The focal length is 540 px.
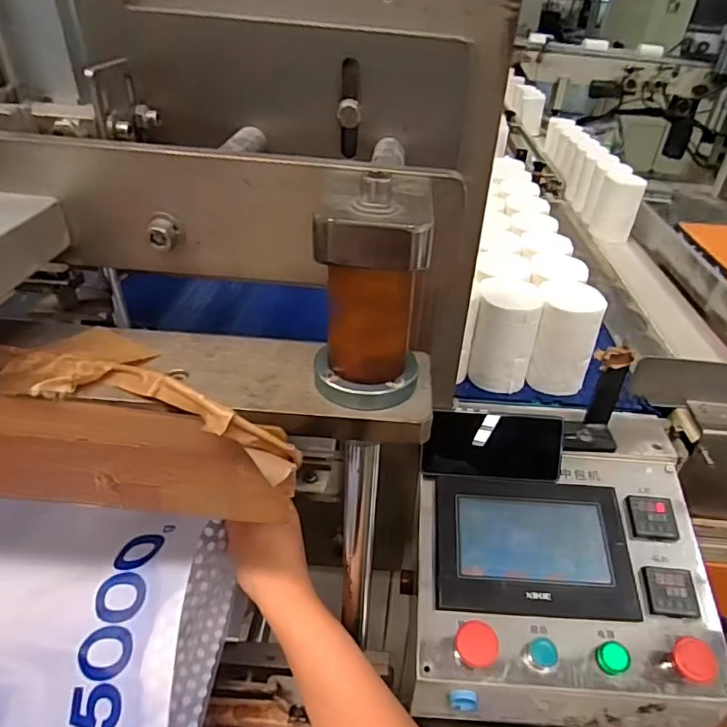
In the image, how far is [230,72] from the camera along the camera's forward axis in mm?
453

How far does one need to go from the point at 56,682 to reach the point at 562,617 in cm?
43.7

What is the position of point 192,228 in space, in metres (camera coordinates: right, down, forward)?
(-0.091, -0.072, 0.303)

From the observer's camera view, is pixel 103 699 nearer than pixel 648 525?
Yes

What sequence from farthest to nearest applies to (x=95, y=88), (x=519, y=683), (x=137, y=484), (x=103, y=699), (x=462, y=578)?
(x=462, y=578) → (x=519, y=683) → (x=95, y=88) → (x=103, y=699) → (x=137, y=484)

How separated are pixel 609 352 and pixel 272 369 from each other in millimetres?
472

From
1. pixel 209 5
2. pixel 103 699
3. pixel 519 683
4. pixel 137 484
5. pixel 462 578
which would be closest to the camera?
pixel 137 484

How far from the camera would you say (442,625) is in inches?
20.06

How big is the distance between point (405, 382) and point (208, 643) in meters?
0.315

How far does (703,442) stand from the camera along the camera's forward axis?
66.2cm

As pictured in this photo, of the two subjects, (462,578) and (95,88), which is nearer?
(95,88)

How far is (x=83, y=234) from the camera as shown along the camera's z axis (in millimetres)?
311

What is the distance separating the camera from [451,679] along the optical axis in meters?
0.485

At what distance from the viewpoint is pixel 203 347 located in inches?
11.92

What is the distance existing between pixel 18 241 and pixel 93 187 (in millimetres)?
54

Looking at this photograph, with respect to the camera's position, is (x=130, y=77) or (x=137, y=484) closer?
(x=137, y=484)

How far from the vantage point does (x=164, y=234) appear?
0.293 m

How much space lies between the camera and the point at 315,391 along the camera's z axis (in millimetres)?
272

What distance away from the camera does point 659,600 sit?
524 millimetres

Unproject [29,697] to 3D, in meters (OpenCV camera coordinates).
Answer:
(-0.228, 0.230, 0.366)

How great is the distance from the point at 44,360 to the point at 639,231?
4.089 feet

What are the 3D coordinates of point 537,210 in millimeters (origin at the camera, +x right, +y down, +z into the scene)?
(329, -283, 1021)

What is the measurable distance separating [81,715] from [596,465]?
554 mm
